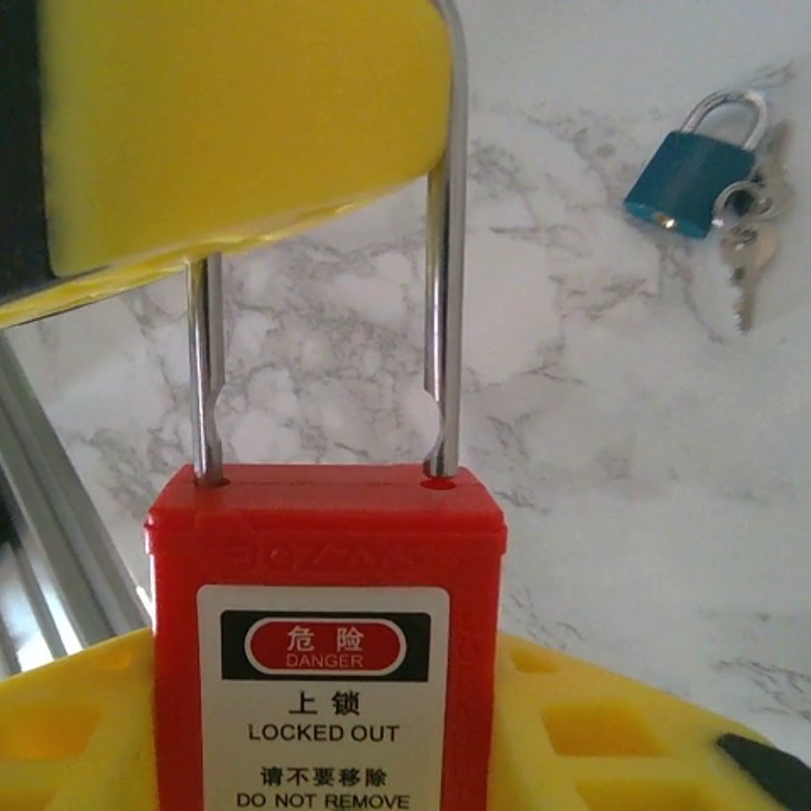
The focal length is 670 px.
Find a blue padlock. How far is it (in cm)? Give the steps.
Location: (695, 164)
Opposite edges: (658, 225), (755, 91)
Size in the image = √((755 − 658)² + (225 − 91)²) = 165 px
Physical size ≈ 4.6 cm
Distance from the camera = focal length × physical size ÷ size in the image = 670 × 4.6 ÷ 165 = 18.7 cm
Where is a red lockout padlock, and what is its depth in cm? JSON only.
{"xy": [326, 592], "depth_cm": 6.9}
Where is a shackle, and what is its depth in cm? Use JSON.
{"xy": [446, 181], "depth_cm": 6.5}
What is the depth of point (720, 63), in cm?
19.7
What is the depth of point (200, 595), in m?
0.070
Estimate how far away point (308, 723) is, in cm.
7.3
